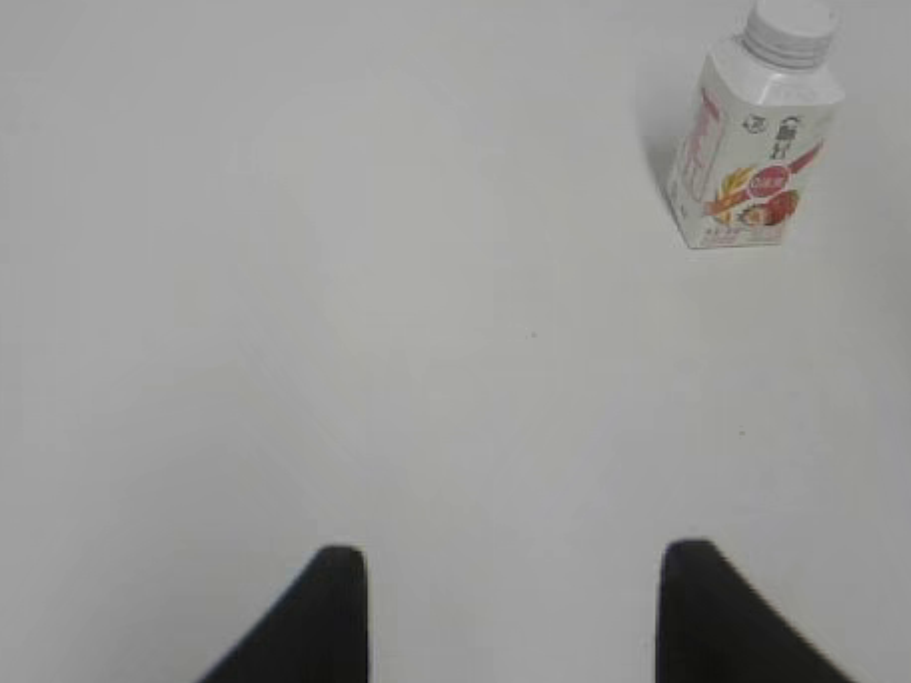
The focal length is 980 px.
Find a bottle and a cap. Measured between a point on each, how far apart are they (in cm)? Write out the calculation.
Bottle: at (766, 100), depth: about 43.0 cm
Cap: at (788, 34), depth: about 41.5 cm
Gap across the image: about 2.5 cm
Depth gap = 43.0 - 41.5 = 1.5 cm
Total distance = sqrt(gap across the image^2 + depth gap^2) = sqrt(2.5^2 + 1.5^2) = 2.9 cm
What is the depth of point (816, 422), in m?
0.434
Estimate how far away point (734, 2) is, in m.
0.672
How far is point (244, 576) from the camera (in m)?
0.366
